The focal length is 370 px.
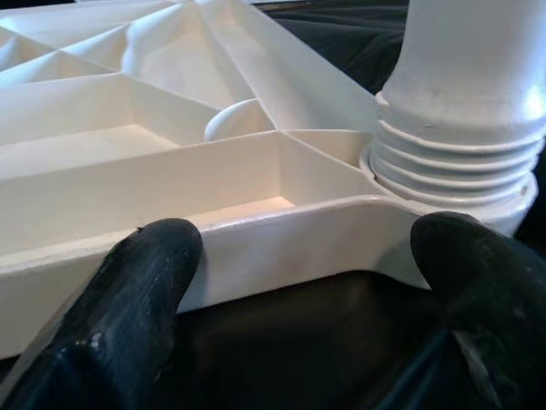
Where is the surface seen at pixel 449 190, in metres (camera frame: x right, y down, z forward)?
(0.051, -0.004, 0.105)

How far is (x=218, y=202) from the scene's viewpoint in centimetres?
14.4

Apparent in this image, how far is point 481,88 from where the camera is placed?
9.2 cm

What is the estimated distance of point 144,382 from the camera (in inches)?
2.64

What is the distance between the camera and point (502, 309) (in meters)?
0.066

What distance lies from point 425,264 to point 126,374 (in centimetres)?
7.0

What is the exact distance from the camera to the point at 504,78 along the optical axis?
9.0cm

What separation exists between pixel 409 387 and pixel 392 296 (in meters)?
0.028

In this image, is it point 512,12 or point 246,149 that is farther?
point 246,149

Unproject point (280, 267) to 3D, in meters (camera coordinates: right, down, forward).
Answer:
(0.002, 0.019, 0.114)

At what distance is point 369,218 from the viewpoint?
0.350 ft

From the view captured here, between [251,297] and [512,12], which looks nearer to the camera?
[512,12]

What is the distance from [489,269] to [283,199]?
8.3 cm

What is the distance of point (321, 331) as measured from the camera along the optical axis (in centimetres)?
11.5

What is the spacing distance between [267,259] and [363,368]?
0.135 ft

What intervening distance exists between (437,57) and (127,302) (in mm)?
93

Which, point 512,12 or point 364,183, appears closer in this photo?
point 512,12

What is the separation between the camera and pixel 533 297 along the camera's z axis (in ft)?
0.203

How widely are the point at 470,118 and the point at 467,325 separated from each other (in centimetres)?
5.3

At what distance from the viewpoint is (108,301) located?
62mm

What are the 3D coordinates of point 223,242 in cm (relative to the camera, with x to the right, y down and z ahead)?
(-1.4, 1.1, 10.4)
